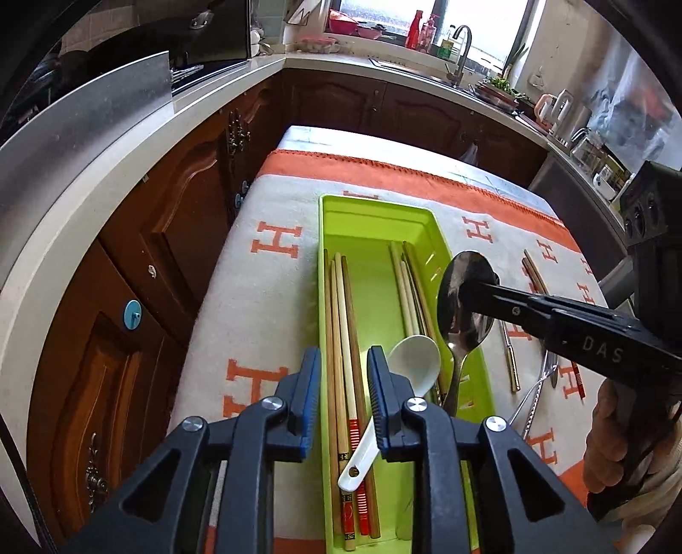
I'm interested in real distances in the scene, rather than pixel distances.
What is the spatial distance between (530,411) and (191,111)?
0.527 metres

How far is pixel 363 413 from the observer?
6.68 inches

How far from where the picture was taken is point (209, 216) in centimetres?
45.2

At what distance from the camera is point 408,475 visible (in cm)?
14.9

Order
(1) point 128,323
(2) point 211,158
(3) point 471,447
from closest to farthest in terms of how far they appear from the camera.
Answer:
(3) point 471,447 → (1) point 128,323 → (2) point 211,158

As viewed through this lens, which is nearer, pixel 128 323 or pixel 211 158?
pixel 128 323

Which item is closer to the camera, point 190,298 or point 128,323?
point 128,323

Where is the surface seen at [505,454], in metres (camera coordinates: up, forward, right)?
(-0.045, 0.050, 0.045)

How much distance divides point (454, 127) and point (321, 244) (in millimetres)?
916

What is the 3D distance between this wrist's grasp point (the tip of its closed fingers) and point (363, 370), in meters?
0.071

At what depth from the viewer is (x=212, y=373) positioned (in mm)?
170

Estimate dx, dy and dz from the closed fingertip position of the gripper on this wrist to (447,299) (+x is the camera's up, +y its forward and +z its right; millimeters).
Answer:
(28, 20, 66)

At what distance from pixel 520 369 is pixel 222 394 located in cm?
27.6

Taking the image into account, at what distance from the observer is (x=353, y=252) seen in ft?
0.842

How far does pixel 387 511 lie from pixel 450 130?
1.055m

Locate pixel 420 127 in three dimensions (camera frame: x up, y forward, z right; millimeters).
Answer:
(587, 786, 292)

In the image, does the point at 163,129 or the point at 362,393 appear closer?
the point at 362,393

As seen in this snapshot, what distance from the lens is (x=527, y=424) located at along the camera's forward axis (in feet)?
0.585

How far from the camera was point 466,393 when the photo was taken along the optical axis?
16.9cm

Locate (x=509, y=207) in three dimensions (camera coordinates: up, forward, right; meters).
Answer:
(0.154, 0.402, 0.320)

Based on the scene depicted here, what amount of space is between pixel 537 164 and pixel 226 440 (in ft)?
4.257

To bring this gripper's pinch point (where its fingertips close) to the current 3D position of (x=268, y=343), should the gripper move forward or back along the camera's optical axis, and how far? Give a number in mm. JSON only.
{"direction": "forward", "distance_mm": 62}

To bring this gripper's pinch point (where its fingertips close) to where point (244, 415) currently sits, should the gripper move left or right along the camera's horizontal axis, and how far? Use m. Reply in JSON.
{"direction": "left", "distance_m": 0.030}

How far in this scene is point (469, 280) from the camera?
5.74 inches

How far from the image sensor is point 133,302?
243 millimetres

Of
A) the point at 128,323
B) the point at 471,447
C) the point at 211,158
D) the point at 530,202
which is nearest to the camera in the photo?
the point at 471,447

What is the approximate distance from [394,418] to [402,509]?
0.132m
